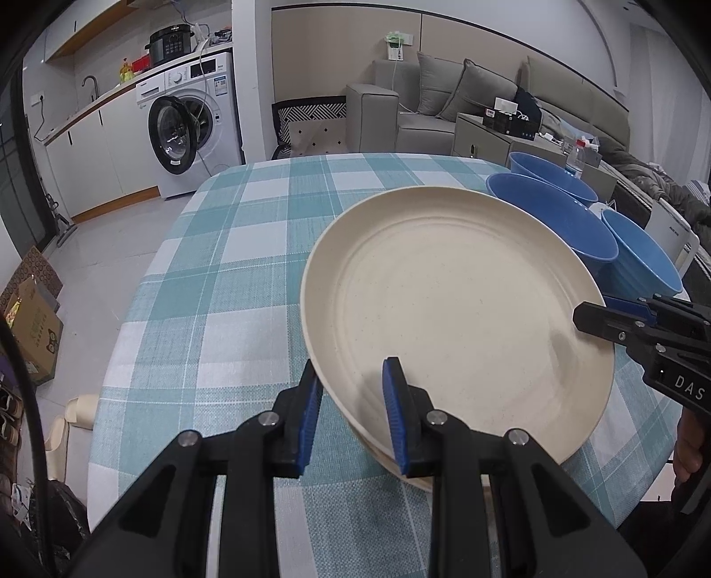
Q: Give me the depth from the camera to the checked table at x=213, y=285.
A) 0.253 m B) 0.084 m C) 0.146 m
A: A
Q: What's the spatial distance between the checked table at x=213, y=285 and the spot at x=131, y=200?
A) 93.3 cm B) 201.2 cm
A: B
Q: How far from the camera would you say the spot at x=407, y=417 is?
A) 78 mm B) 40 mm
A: A
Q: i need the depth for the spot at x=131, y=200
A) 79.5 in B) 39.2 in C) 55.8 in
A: C
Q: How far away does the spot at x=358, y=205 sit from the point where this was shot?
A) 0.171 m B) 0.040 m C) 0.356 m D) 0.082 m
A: A
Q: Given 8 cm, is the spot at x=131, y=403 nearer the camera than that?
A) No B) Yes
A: A
